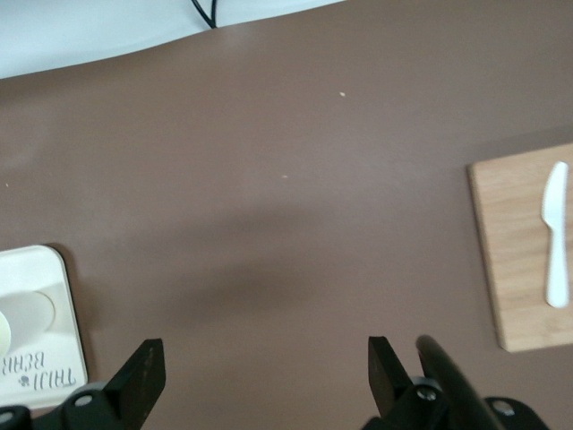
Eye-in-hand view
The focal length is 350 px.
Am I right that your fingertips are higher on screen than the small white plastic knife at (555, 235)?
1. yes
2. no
2
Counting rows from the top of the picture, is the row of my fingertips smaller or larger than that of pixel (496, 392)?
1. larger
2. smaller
2
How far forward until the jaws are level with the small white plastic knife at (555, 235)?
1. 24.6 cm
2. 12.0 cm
1
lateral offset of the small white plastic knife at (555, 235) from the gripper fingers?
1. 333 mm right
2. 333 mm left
1
